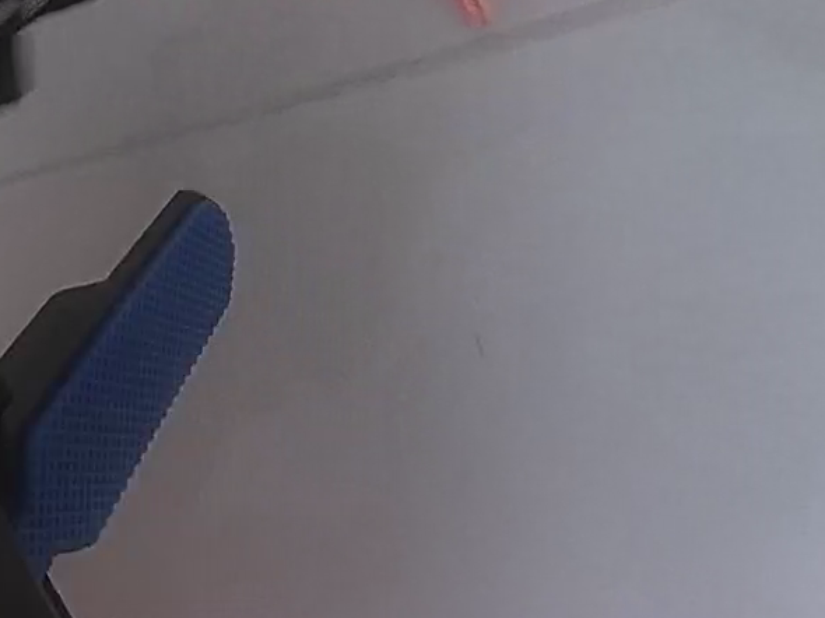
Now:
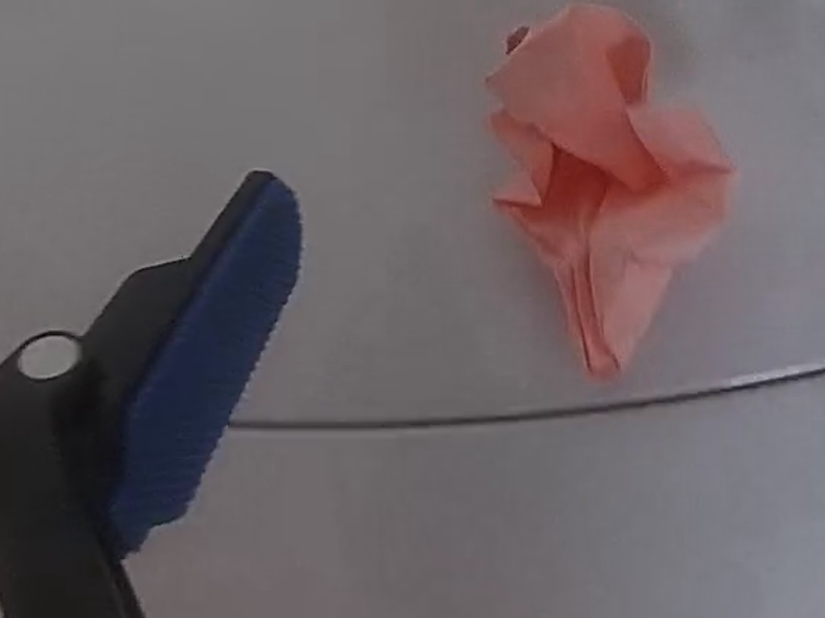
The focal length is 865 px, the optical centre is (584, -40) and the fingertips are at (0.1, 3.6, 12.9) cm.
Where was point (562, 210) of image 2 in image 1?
out of view
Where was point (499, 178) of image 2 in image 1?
out of view
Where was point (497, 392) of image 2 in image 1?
[411, 46]
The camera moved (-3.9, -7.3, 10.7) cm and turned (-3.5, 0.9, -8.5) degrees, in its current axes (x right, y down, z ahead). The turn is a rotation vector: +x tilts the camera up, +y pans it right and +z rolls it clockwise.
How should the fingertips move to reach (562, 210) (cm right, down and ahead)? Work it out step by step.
Match in image 1: out of view, so can't triangulate
Depth by eye: about 13.2 cm
Right of the camera = (x - centre x) * depth / focal length = (562 - 584) * 13.2 / 865 = -0.3 cm
Down from the camera = (y - centre y) * depth / focal length = (210 - (-40)) * 13.2 / 865 = 3.8 cm
Offset = (right, down, depth) - fingertips = (-0.3, 3.8, 13.2) - (0.1, 3.6, 12.9) = (-0.4, 0.2, 0.3) cm
Would the fingertips close on that exact spot? yes
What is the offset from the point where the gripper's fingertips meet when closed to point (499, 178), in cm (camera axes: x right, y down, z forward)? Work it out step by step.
Match in image 1: out of view, so can't triangulate
Depth by eye: about 15.0 cm
Right of the camera = (x - centre x) * depth / focal length = (499 - 584) * 15.0 / 865 = -1.5 cm
Down from the camera = (y - centre y) * depth / focal length = (178 - (-40)) * 15.0 / 865 = 3.8 cm
Offset = (right, down, depth) - fingertips = (-1.5, 3.8, 15.0) - (0.1, 3.6, 12.9) = (-1.6, 0.2, 2.1) cm
Would the fingertips close on that exact spot? no
